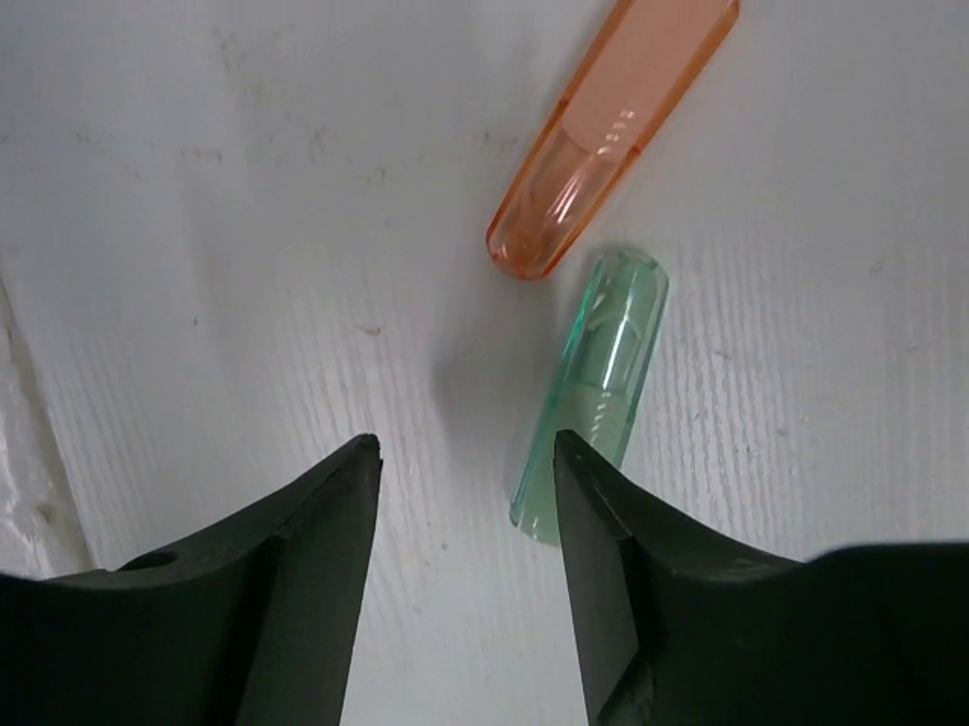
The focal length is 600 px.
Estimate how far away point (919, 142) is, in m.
0.149
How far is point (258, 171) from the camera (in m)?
0.167
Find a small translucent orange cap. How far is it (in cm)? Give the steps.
Pixel: (654, 46)
Endpoints: (564, 95), (641, 150)
Span in pixels = √((641 − 564)² + (150 − 95)²) = 95 px
Physical span ≈ 2.4 cm
Distance = focal length × physical span ÷ span in pixels = 600 × 2.4 ÷ 95 = 15.2 cm
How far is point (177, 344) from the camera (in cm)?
18.1
